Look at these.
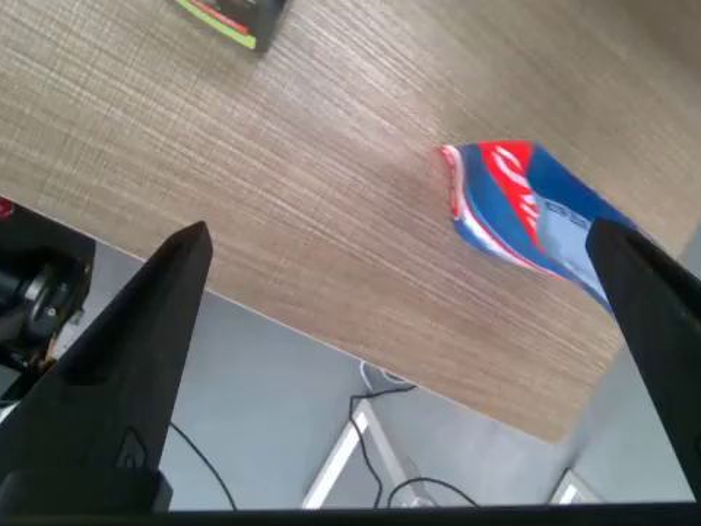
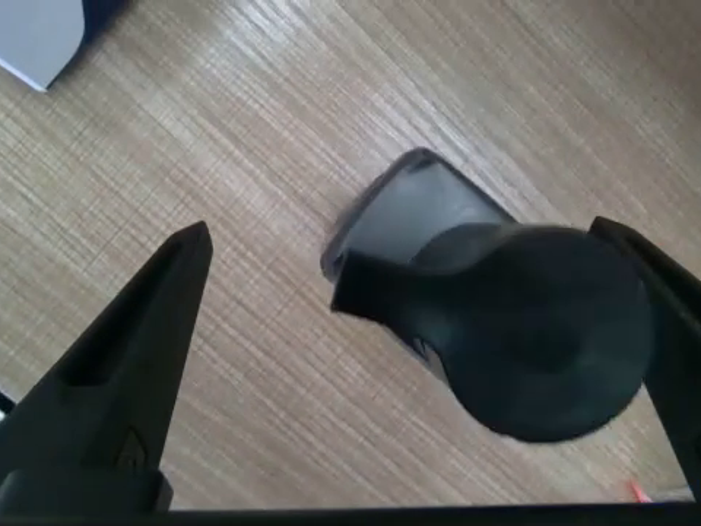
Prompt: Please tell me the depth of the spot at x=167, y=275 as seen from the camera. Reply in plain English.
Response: That's 101 mm.

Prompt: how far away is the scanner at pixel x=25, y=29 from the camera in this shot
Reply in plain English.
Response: It's about 164 mm away.

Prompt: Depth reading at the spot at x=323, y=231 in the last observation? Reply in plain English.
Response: 191 mm.

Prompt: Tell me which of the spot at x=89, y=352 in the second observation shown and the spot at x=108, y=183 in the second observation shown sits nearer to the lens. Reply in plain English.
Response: The spot at x=89, y=352 in the second observation shown is closer to the camera.

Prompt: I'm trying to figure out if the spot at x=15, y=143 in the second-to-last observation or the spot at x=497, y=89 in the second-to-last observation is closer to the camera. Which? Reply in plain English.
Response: The spot at x=15, y=143 in the second-to-last observation sits closer.

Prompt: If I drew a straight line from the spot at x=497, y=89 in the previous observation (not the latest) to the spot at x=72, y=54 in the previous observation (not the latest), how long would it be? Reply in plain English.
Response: 240 mm

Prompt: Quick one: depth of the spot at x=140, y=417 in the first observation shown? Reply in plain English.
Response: Close to 82 mm.

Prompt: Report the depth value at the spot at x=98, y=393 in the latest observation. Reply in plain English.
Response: About 73 mm.

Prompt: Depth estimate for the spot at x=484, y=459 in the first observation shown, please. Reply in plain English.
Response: Its depth is about 1292 mm.

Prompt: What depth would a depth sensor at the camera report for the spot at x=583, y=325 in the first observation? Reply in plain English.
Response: About 365 mm from the camera.

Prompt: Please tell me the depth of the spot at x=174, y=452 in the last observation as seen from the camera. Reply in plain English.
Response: Its depth is about 200 mm.

